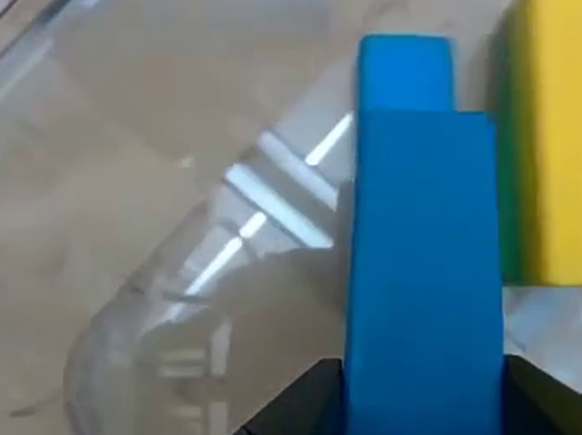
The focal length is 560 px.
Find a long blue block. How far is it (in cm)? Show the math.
Position in the image: (424, 315)
Endpoints: (348, 343), (503, 348)
Size in pixels = sqrt((503 - 348)^2 + (348 - 343)^2) = 155 px
Real size ≈ 2.7 cm
Depth = focal length * real size / size in pixels = 560 * 2.7 / 155 = 9.8 cm
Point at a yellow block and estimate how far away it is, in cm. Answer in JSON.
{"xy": [577, 128], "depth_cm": 13.7}
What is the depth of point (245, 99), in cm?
15.8
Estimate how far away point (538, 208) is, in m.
0.14
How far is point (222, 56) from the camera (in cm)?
15.7
